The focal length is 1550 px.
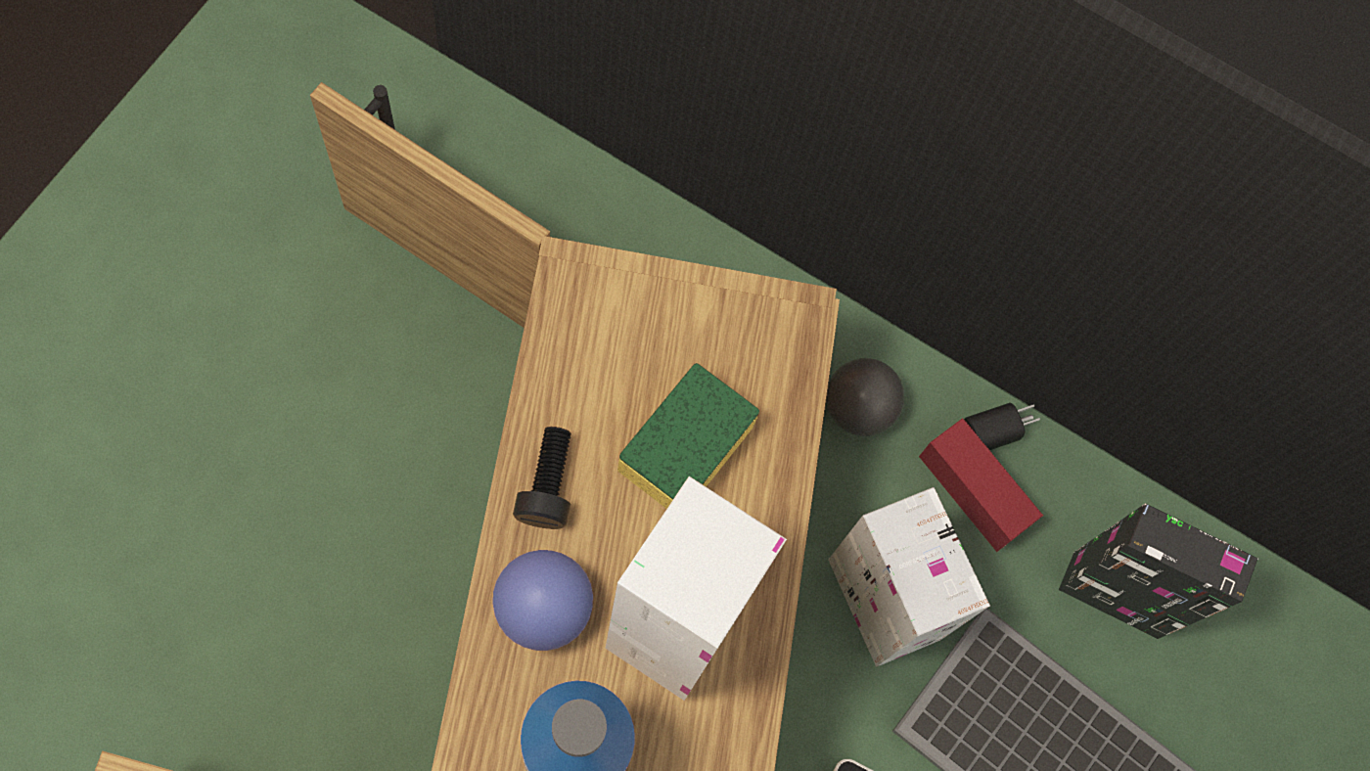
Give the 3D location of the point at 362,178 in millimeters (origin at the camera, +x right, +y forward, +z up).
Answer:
(-264, 1270, 169)

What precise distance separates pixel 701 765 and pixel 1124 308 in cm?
81.3

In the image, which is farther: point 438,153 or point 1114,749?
point 438,153

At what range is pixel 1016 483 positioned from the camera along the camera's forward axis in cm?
129.3

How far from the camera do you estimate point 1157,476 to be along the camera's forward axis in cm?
191.6

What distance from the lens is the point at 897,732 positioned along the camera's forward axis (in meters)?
1.254

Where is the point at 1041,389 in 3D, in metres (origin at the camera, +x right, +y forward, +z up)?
(0.435, 1.894, -0.005)

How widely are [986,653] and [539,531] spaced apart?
415mm

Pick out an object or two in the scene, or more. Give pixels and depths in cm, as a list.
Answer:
- sponge (687, 435): 107.4 cm
- box (906, 577): 114.5 cm

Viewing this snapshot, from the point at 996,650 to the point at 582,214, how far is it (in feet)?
1.708

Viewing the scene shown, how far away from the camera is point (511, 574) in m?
1.016

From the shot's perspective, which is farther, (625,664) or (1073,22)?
(1073,22)

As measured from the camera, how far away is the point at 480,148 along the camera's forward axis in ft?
4.601

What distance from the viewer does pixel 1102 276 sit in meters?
1.601

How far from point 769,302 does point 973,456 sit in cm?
26.0

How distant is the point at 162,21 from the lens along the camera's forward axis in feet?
8.005

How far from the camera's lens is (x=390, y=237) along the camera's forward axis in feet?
4.456

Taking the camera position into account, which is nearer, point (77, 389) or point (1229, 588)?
point (1229, 588)
